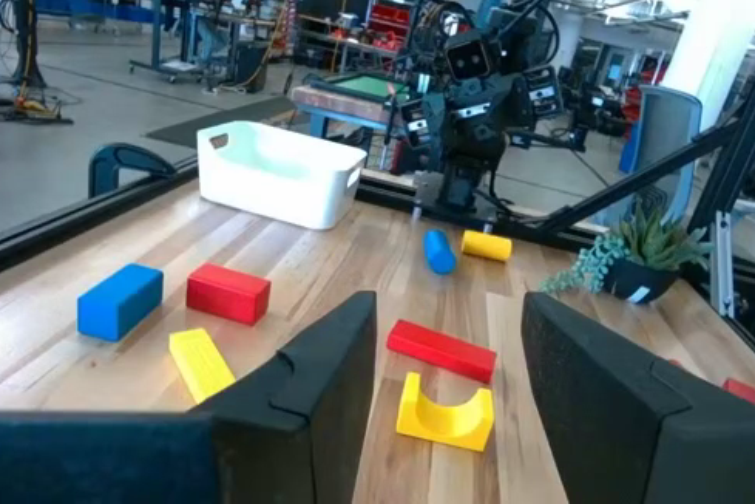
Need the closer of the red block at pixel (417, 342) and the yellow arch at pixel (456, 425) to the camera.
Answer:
yellow arch
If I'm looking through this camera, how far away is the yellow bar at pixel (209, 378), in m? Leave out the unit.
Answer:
0.327
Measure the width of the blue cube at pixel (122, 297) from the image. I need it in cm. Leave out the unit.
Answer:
3.9
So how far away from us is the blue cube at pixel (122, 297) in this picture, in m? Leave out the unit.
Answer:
0.361
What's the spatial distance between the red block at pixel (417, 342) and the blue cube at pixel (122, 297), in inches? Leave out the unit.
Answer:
8.9
